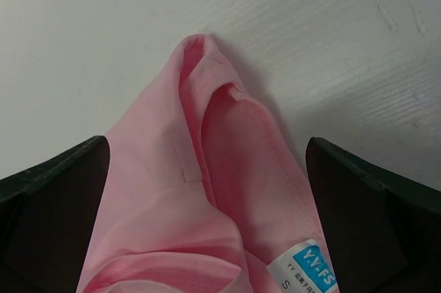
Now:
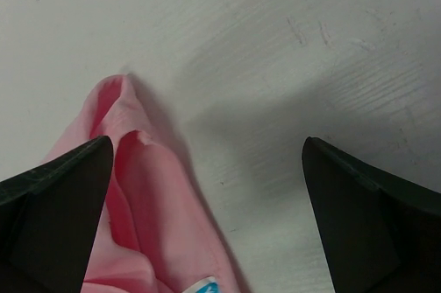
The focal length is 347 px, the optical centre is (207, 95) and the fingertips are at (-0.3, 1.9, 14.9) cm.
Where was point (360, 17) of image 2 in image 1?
out of view
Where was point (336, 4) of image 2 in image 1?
out of view
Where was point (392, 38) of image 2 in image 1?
out of view
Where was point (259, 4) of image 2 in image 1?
out of view
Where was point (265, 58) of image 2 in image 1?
[348, 43]
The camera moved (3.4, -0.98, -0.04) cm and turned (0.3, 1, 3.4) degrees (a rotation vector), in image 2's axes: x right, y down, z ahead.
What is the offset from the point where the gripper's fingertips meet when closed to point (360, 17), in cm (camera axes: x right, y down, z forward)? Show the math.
Match in image 1: out of view, so can't triangulate
Depth by eye ≈ 13.7 cm
Right of the camera = (x - centre x) · depth / focal length = (360 - 207) · 13.7 / 347 = 6.0 cm
Down from the camera = (y - centre y) · depth / focal length = (17 - 95) · 13.7 / 347 = -3.1 cm
From the fingertips = (right, down, depth) - fingertips = (6.0, -3.1, 13.7) - (-0.3, 1.9, 14.9) = (6.3, -5.0, -1.2) cm
If I closed now, would that point be between the fingertips? no
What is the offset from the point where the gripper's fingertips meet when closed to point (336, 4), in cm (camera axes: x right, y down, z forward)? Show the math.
Match in image 1: out of view, so can't triangulate
Depth by eye ≈ 14.2 cm
Right of the camera = (x - centre x) · depth / focal length = (336 - 207) · 14.2 / 347 = 5.3 cm
Down from the camera = (y - centre y) · depth / focal length = (4 - 95) · 14.2 / 347 = -3.7 cm
From the fingertips = (right, down, depth) - fingertips = (5.3, -3.7, 14.2) - (-0.3, 1.9, 14.9) = (5.6, -5.6, -0.7) cm
If I closed now, would that point be between the fingertips? no
